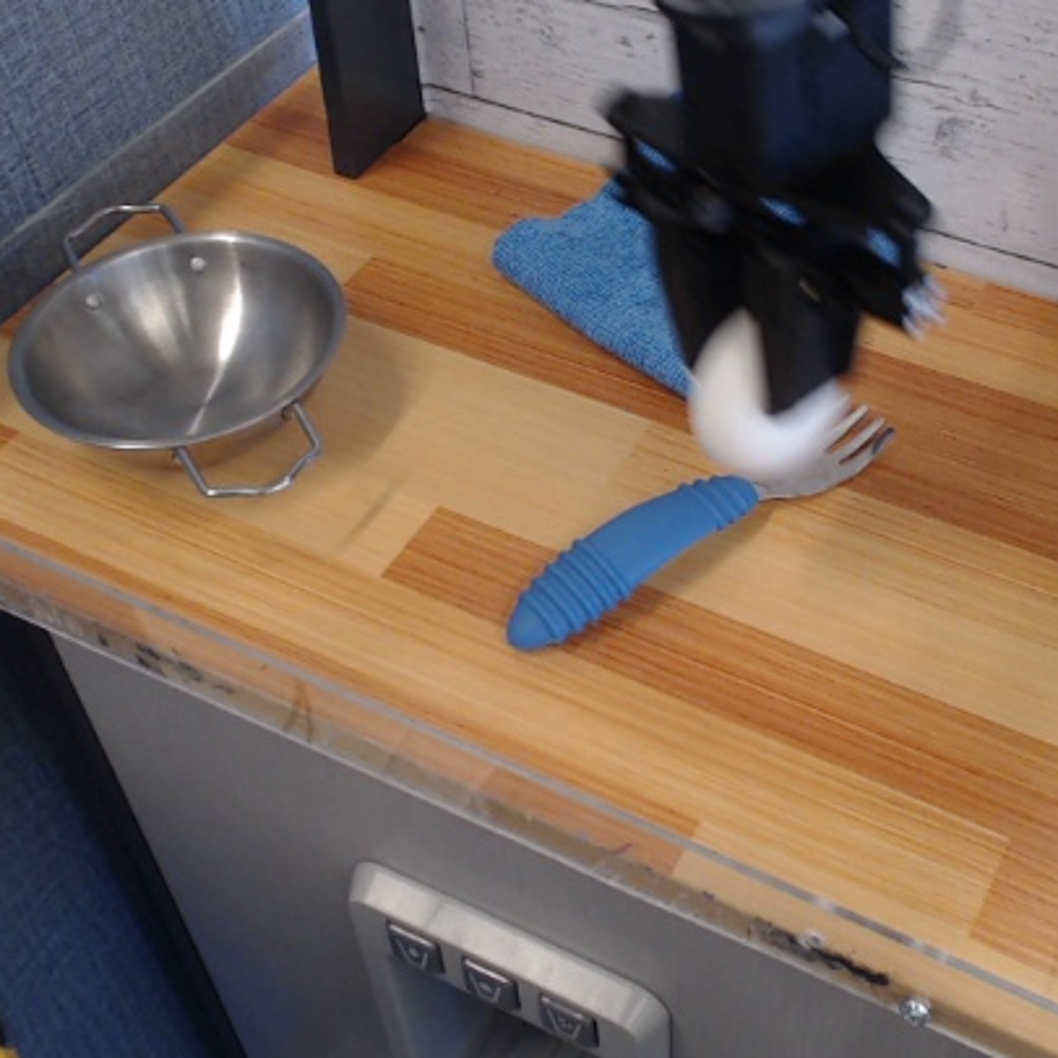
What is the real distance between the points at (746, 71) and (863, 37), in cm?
3.5
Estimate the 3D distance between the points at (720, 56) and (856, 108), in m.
0.039
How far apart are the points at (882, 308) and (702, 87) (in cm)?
6.4
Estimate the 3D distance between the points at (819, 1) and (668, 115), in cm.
5.9
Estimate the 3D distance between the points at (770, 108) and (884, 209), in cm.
3.4
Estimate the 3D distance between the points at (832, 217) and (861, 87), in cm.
3.8
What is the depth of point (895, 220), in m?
0.341
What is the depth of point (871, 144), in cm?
36.9
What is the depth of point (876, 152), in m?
0.366
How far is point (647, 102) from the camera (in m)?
0.398
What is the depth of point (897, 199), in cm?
34.8
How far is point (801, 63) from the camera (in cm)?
34.9
